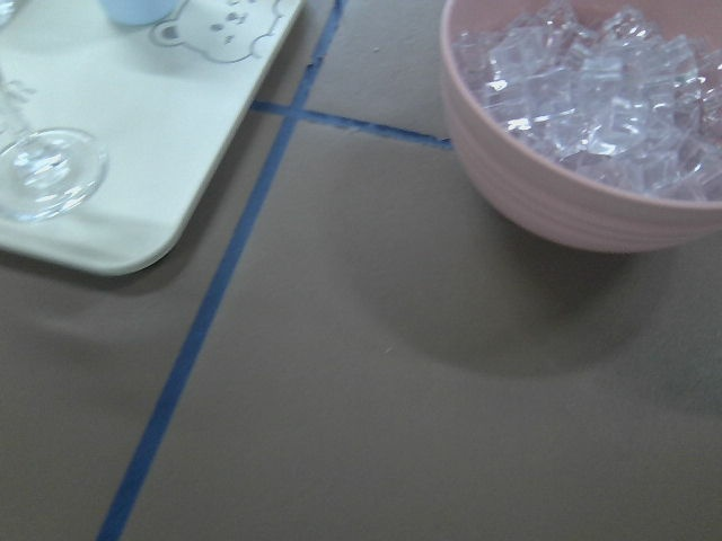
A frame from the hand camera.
Between the surface at <142, 321> and the surface at <438, 135>, the one closer to the camera is the surface at <142, 321>.
The surface at <441, 189> and the surface at <543, 265> are 3.2in apart.
Between the surface at <142, 321> and the surface at <156, 249>, the distance is 1.8in.
In this image, the depth of the surface at <543, 265> is roughly 12.9in.
Comparing how far the surface at <653, 426> and the surface at <505, 244> are from the camera, the nearer is the surface at <653, 426>.
From where the picture was taken, the surface at <441, 189> is about 13.9in away.
